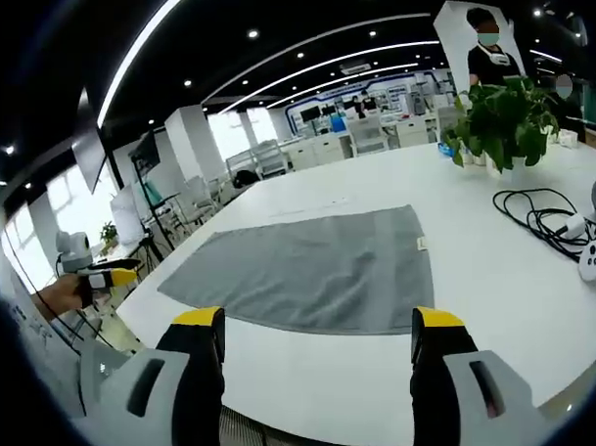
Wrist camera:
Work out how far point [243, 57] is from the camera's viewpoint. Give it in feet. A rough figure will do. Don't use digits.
ten feet
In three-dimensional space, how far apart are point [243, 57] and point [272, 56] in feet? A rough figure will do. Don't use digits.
two feet
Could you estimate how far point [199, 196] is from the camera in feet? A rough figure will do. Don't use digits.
eleven feet
